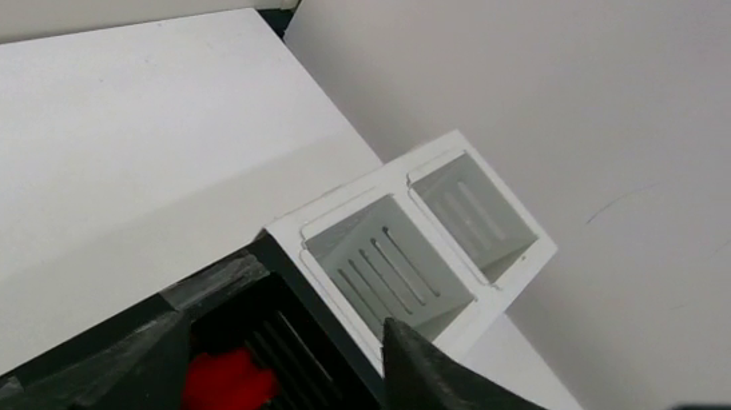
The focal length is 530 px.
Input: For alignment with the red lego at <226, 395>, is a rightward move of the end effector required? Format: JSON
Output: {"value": false}
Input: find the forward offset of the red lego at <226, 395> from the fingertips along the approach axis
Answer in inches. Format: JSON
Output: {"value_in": 1.3}
